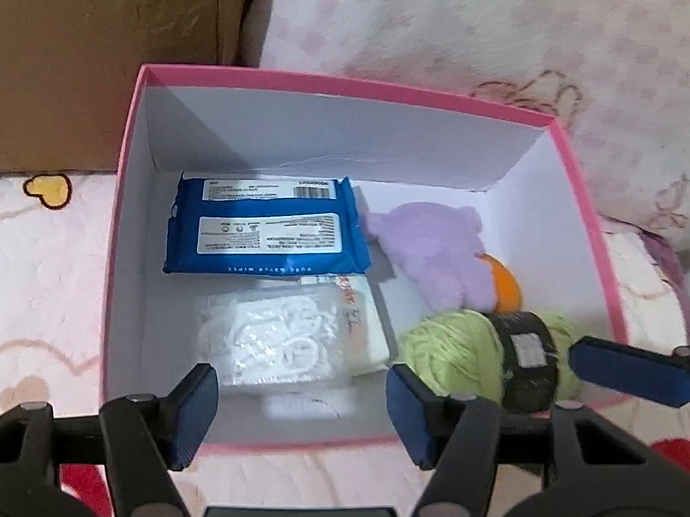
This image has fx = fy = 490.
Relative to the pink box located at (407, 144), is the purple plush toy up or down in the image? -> down
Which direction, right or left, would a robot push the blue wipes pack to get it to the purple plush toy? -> right
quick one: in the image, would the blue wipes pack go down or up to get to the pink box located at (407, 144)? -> up
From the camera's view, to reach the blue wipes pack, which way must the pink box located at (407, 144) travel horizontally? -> left
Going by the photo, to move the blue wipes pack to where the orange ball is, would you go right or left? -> right
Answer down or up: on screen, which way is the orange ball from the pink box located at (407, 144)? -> down
